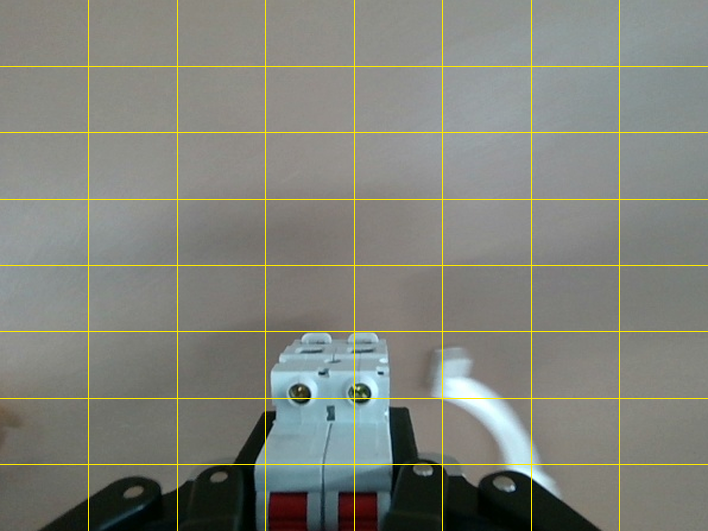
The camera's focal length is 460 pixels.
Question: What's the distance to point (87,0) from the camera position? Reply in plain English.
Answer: Close to 9.0 inches.

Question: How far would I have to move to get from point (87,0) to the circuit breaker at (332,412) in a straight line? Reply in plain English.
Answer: 9.3 inches

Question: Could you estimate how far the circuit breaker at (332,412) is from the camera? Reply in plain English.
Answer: Looks like 5.3 inches.

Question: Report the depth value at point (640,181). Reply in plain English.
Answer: It's roughly 9.1 inches from the lens.

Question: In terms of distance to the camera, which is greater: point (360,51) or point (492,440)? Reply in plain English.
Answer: It's point (492,440).

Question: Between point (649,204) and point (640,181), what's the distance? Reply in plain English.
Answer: Close to 0.5 inches.

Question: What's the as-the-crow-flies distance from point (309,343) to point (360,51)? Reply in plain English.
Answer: 5.8 inches

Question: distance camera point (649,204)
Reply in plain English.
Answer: I'd estimate 9.2 inches.

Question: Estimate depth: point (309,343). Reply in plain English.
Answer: Its depth is about 6.6 inches.

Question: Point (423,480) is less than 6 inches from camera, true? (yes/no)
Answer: Yes

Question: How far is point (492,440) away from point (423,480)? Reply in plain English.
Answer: About 6.8 inches.

